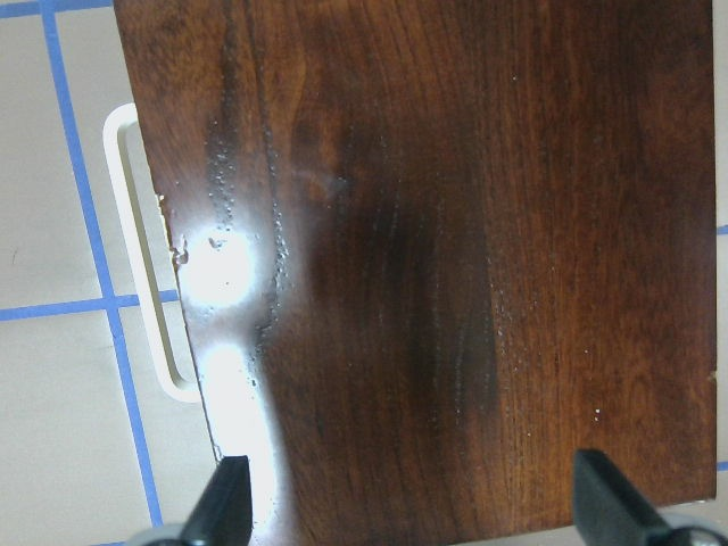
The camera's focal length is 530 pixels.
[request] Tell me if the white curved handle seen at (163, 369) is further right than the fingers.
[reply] no
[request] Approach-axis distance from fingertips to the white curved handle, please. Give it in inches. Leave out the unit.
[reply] 5.7
